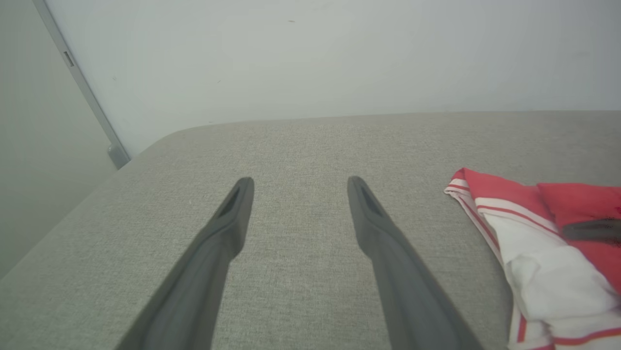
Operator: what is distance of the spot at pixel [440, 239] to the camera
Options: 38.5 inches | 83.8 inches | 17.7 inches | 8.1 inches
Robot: 8.1 inches
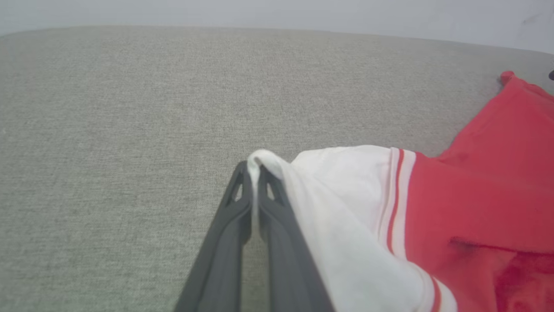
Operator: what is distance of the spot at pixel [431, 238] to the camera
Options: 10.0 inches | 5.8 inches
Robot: 5.8 inches
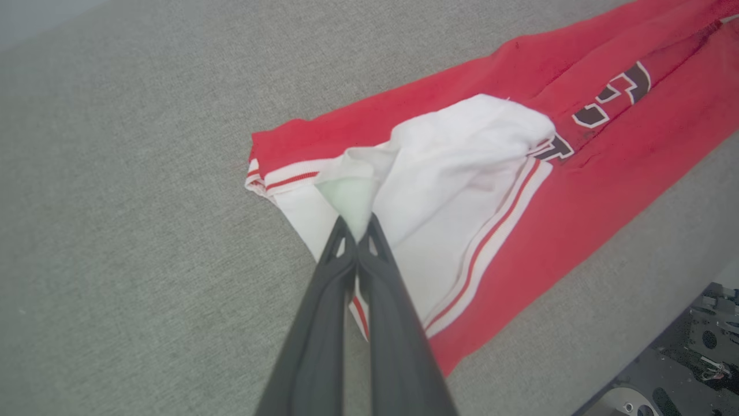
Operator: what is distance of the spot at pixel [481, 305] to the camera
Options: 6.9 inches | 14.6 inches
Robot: 6.9 inches
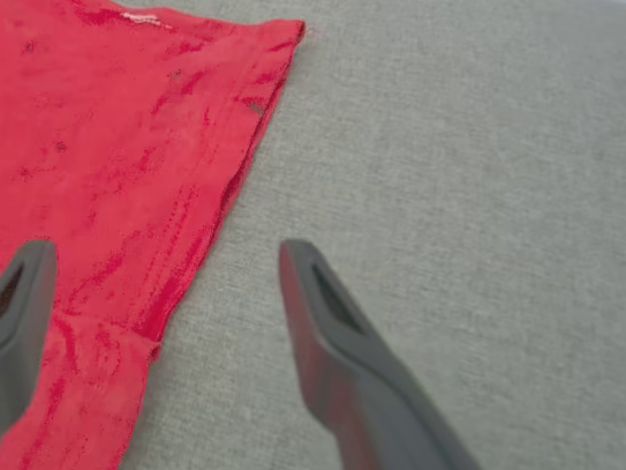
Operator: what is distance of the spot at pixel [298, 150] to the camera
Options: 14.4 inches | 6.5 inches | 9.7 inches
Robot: 9.7 inches
